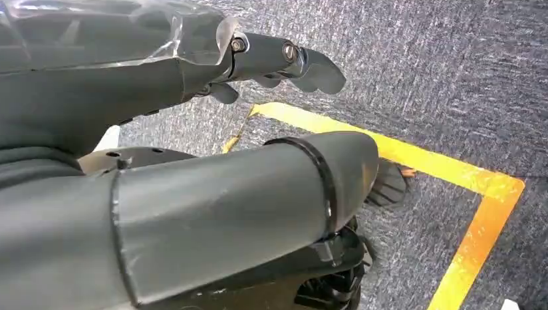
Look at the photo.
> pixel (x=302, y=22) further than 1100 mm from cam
no
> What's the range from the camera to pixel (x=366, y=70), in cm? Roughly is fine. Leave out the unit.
63
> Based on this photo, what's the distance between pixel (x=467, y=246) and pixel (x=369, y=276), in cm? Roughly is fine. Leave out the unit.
21
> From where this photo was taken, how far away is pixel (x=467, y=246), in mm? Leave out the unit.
546
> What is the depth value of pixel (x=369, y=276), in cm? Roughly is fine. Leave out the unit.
66
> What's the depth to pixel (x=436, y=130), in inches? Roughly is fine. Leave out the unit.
22
